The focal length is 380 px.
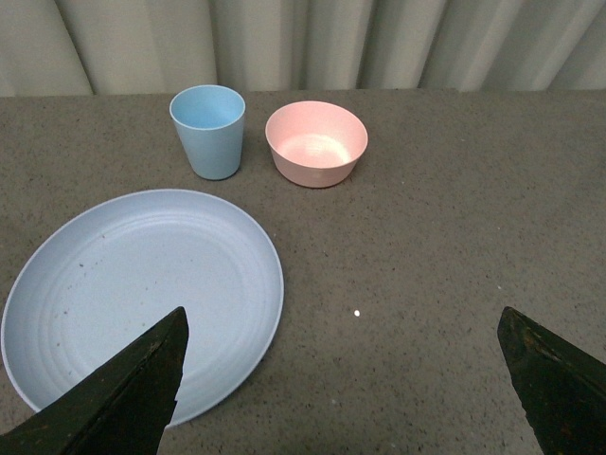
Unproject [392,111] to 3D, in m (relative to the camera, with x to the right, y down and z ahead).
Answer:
(0.131, -0.179, 0.556)

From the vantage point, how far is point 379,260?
38.7 centimetres

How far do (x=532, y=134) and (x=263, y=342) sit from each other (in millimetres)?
501

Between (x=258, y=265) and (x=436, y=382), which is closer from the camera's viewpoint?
(x=436, y=382)

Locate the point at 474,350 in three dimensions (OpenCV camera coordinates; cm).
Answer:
(15.3, 10.5, 33.5)

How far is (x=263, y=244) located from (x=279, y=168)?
11.8 cm

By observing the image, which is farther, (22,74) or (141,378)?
(22,74)

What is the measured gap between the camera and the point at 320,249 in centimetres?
38.9

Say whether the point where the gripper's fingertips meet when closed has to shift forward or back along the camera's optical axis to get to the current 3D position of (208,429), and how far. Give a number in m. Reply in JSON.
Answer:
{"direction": "forward", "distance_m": 0.179}

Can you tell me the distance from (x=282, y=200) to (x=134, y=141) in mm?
208

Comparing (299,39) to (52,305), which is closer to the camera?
(52,305)

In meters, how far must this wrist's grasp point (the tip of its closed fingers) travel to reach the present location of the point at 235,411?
0.23

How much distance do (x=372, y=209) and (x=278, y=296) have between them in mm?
166

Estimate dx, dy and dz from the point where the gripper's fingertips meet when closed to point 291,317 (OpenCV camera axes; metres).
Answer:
(-0.019, 0.054, 0.240)

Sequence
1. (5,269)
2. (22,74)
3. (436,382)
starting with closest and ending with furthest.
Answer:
(436,382)
(5,269)
(22,74)

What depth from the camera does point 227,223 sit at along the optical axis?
0.38 m

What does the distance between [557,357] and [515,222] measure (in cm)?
40.7

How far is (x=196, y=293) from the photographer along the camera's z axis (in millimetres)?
340

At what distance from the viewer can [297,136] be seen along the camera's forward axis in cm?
48.6

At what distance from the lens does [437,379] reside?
31.7 centimetres

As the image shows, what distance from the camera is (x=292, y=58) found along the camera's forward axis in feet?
1.82

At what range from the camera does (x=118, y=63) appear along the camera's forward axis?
50.2 centimetres

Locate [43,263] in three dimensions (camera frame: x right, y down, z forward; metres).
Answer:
(-0.227, 0.027, 0.326)

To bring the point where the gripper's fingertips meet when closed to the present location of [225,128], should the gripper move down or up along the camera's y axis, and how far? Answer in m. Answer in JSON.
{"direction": "up", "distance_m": 0.125}

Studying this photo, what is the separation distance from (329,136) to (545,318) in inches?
12.34

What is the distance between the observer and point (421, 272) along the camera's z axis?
0.38 metres

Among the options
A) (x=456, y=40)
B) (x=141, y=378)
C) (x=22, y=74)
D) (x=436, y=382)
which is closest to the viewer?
(x=141, y=378)
